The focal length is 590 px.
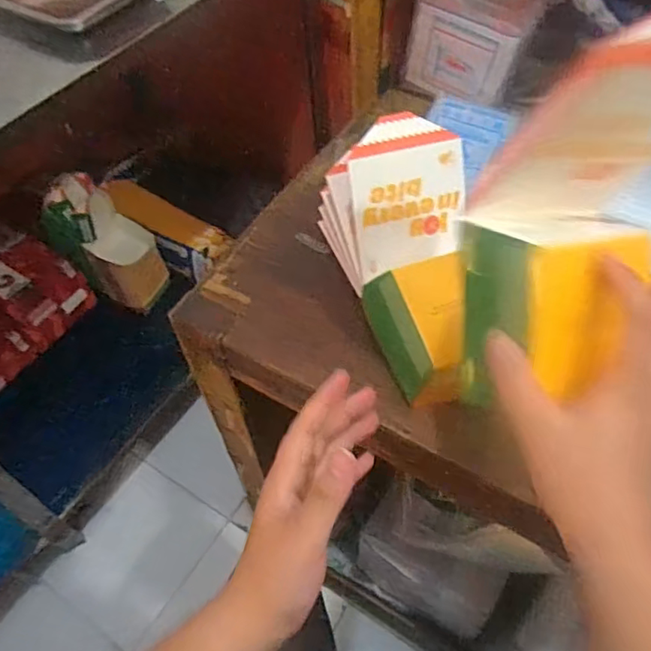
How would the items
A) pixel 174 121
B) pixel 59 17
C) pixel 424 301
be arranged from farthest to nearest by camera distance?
1. pixel 174 121
2. pixel 59 17
3. pixel 424 301

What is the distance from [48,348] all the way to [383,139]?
1.033 meters

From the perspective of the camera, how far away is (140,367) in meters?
1.341

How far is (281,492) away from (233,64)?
0.854 meters

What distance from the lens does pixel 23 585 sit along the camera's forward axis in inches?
44.52

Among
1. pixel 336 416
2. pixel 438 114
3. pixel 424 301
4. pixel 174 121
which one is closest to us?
pixel 336 416

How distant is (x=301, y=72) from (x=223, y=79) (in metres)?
0.171

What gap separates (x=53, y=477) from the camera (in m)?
1.260

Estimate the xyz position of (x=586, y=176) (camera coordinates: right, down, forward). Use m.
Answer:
(0.143, -0.082, 0.320)

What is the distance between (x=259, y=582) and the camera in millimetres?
329

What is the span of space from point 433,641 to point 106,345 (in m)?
0.885

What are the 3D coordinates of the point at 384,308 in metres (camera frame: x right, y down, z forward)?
(0.049, -0.014, 0.490)

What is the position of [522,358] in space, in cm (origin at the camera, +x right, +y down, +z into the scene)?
(10.1, 1.7, 30.3)

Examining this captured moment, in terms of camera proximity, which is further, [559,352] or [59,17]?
[59,17]

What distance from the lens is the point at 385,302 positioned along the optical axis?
0.484 metres

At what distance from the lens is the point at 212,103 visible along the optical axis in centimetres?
101.5

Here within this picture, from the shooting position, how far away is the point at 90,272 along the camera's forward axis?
49.12 inches

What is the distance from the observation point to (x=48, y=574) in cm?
115.9

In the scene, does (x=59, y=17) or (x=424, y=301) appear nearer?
(x=424, y=301)

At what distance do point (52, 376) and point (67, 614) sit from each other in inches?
18.82

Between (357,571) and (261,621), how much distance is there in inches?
28.37

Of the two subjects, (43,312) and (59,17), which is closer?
(59,17)

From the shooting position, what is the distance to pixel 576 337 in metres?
0.295
